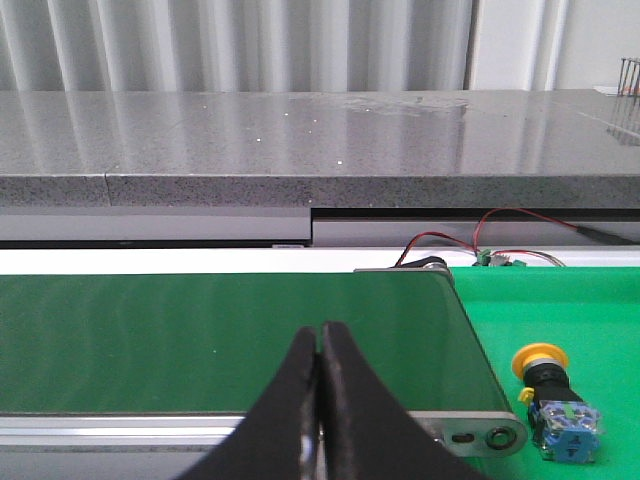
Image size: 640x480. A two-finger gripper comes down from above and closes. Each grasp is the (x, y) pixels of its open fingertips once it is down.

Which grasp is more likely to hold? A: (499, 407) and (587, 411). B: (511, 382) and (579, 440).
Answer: A

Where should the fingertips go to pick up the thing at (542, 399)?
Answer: [[520, 442], [576, 377]]

